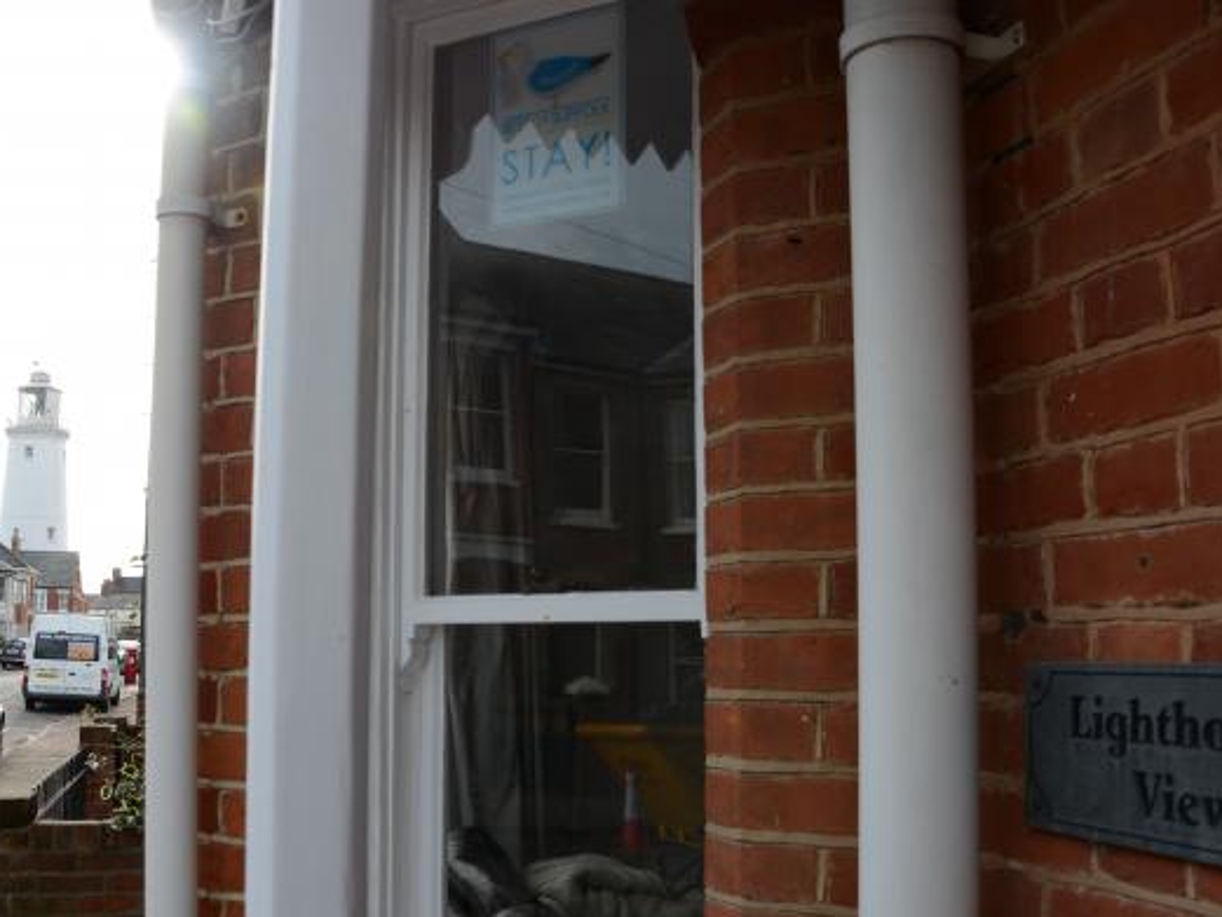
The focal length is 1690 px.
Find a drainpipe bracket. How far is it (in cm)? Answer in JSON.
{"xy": [929, 31], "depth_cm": 151.9}
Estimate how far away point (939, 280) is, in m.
1.52
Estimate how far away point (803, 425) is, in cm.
164.7
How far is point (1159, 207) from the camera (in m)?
1.43
